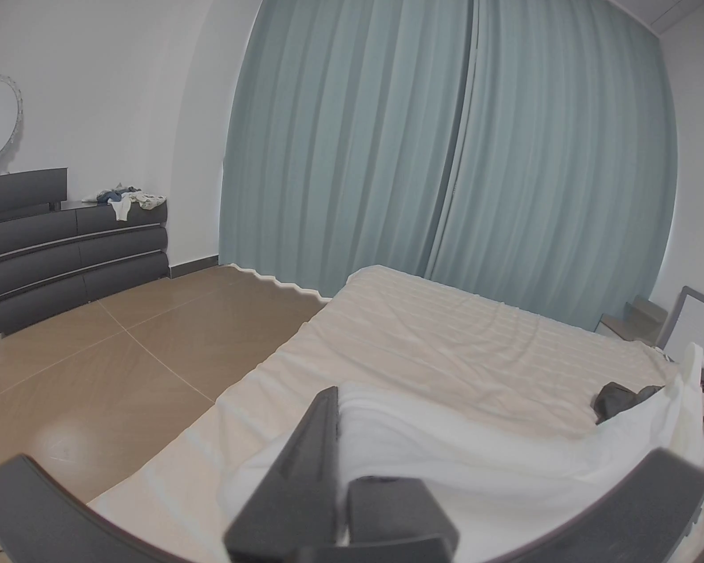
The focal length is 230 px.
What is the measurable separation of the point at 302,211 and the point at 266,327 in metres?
0.786

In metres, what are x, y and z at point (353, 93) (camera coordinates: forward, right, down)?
(1.150, 0.023, -1.143)

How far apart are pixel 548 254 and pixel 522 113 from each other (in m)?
0.812

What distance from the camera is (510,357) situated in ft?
1.790

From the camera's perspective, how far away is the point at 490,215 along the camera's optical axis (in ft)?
3.721

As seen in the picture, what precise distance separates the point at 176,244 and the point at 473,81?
213.8cm

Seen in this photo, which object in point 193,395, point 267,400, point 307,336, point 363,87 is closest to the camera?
point 267,400

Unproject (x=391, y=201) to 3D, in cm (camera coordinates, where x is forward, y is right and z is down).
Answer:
(128.5, 23.1, -46.3)

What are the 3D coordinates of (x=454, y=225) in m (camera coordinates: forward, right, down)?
(1.199, 0.573, -0.309)

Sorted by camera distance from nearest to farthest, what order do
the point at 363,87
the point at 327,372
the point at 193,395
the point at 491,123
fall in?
the point at 327,372 → the point at 193,395 → the point at 491,123 → the point at 363,87

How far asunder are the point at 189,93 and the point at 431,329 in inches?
73.13

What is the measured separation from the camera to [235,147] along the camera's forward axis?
1.423 m

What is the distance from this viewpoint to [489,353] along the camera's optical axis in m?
0.551

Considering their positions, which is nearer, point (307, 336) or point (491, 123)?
point (307, 336)

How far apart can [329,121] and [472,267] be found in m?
1.231

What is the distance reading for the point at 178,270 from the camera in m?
1.412

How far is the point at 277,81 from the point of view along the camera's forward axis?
121.1 cm

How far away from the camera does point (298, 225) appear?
1.514m

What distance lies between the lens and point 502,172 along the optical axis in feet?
3.441

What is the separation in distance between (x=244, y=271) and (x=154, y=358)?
3.611ft

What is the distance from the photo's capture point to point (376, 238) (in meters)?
1.376

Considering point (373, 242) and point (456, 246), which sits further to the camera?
point (373, 242)

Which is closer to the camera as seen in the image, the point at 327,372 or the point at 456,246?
the point at 327,372
